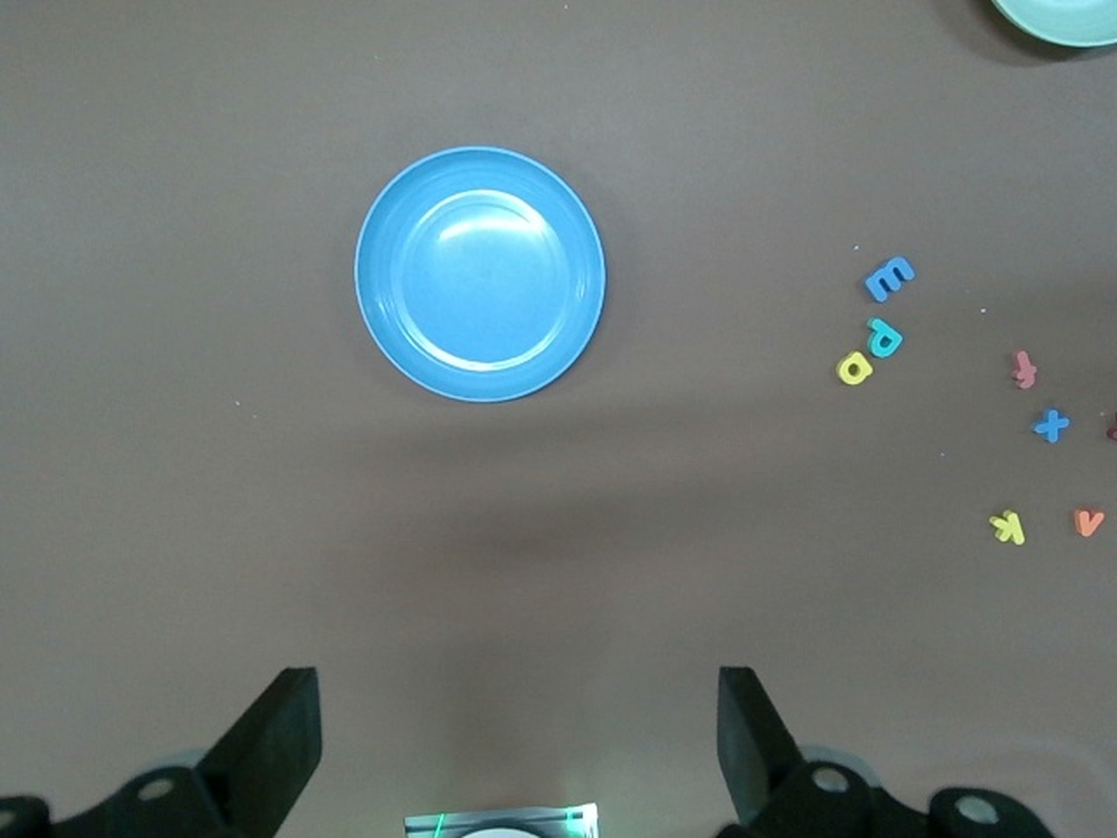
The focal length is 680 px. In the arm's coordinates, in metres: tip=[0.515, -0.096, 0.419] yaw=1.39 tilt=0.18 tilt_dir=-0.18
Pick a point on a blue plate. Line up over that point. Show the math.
Blue plate: at (479, 248)
Going straight down, the gripper lands at: (550, 373)
Error right in the image ~ -0.055 m
Error up in the image ~ 0.100 m
Image right, in the arm's axes = (cos(yaw), sin(yaw)) = (cos(1.39), sin(1.39)) = (0.180, 0.984)
Image up, in the arm's axes = (-sin(yaw), cos(yaw)) = (-0.984, 0.180)
Move = error right * image right + error up * image up = -0.055 * (0.180, 0.984) + 0.100 * (-0.984, 0.180) = (-0.108, -0.036) m
New position = tip + move = (0.515, -0.096) + (-0.108, -0.036) = (0.407, -0.132) m
Length of the move = sqrt((-0.108)**2 + (-0.036)**2) = 0.114 m
Lined up before the move (within 0.02 m)? 0.114 >= 0.02, so no
